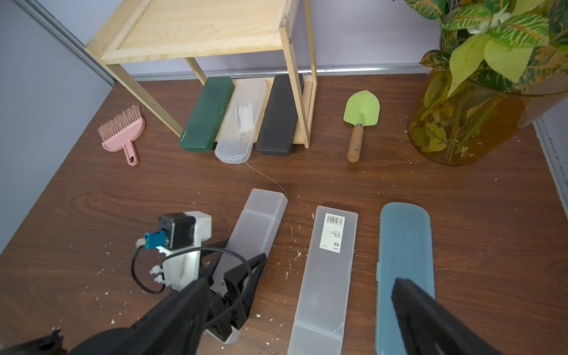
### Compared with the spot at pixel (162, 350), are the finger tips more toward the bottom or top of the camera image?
top

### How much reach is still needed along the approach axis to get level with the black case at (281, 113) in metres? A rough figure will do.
0.39m

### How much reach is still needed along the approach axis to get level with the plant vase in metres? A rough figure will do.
0.25m

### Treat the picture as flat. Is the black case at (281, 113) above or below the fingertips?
above

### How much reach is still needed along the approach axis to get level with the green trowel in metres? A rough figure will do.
0.40m

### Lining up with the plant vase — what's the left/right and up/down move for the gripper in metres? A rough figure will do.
0.25m to the right and 0.02m up

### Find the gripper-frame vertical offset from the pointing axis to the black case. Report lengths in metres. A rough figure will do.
0.01m up

